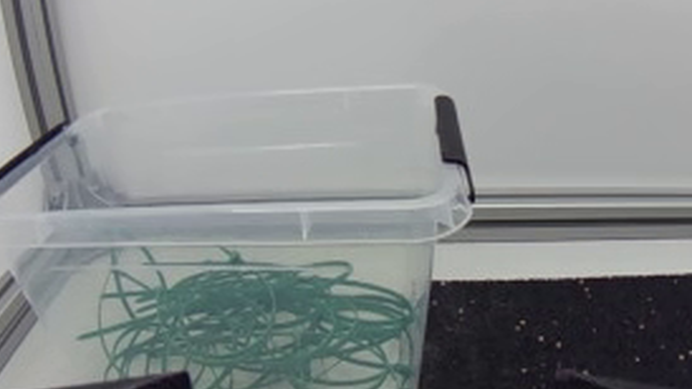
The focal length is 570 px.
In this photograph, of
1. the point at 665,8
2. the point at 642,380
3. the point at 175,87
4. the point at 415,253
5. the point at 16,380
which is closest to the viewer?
the point at 415,253

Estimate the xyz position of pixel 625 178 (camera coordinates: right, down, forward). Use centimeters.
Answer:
(28.8, -2.0, 54.4)

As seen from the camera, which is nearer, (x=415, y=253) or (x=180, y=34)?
(x=415, y=253)

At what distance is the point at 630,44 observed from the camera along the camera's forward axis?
48.4cm

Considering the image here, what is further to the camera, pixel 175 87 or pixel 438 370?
pixel 175 87

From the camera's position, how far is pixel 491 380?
0.359 metres

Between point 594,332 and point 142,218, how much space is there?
1.058 feet

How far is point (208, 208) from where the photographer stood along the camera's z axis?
0.257 meters

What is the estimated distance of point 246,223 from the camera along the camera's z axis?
25.2 cm

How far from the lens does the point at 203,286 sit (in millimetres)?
281

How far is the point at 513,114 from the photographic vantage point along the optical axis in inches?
20.89

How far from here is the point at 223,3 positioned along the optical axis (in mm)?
511

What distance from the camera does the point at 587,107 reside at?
51.8 cm

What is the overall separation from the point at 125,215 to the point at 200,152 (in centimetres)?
18.5

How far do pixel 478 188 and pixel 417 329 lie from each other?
301mm

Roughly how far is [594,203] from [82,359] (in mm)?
464

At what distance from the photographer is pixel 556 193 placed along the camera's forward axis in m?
0.541

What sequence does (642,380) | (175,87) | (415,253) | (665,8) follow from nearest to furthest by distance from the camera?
(415,253) < (642,380) < (665,8) < (175,87)

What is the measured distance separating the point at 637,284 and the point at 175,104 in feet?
1.322

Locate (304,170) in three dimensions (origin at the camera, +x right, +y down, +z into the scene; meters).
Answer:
(-0.032, -0.018, 0.434)

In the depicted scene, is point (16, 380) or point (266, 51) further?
point (266, 51)

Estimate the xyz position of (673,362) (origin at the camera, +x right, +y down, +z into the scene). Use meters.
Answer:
(0.233, 0.117, 0.347)

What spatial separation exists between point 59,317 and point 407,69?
366mm
